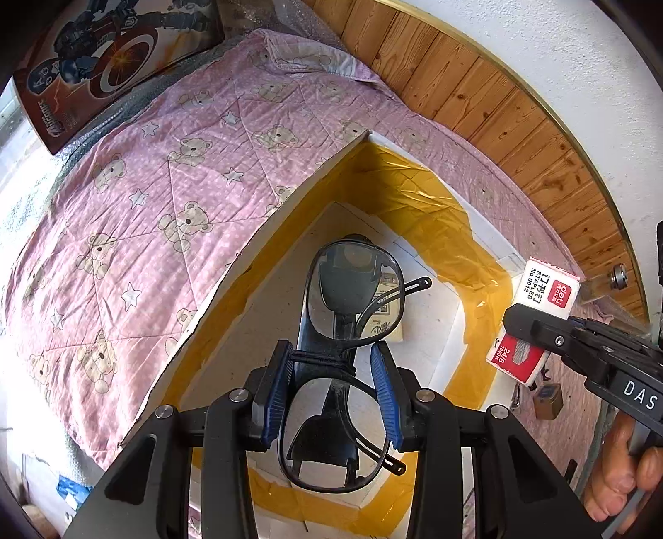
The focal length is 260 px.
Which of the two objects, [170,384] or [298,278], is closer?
[170,384]

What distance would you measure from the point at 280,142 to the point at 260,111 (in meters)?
0.085

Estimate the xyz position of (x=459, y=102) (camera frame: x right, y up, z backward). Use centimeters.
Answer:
(27.4, 38.2, -39.5)

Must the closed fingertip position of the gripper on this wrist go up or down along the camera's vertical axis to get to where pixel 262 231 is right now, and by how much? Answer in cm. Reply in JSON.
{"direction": "up", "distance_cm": 6.5}

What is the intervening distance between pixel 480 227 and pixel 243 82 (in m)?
0.453

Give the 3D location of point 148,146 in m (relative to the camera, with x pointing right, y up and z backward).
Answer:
(-0.266, 0.196, -0.259)

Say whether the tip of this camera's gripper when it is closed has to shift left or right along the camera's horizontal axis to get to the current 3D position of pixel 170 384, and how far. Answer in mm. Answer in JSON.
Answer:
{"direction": "left", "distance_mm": 108}

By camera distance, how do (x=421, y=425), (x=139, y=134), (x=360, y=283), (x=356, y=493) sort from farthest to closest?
1. (x=139, y=134)
2. (x=356, y=493)
3. (x=360, y=283)
4. (x=421, y=425)

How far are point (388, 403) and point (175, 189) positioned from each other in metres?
0.321

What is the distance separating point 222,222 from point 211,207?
28mm

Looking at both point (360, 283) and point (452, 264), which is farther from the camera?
point (452, 264)

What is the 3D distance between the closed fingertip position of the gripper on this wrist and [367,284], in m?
0.038

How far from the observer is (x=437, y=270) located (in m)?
0.310

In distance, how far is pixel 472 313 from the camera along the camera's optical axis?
284 mm

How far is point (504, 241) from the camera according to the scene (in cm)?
21.4

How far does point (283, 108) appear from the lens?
1.150ft

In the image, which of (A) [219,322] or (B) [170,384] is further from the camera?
(A) [219,322]

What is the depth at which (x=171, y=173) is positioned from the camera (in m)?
0.264

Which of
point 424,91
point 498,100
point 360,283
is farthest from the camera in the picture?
point 424,91

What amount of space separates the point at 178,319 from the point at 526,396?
0.525m

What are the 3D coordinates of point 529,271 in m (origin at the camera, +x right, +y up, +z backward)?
(0.115, 0.006, -0.116)

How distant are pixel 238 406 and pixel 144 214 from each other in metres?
0.285

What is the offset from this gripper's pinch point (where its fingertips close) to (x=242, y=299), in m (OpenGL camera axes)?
(-0.074, 0.019, -0.072)

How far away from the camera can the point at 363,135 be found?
0.662 ft

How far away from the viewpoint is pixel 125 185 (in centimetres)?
23.7

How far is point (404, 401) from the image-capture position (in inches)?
3.00

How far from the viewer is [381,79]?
0.421 m
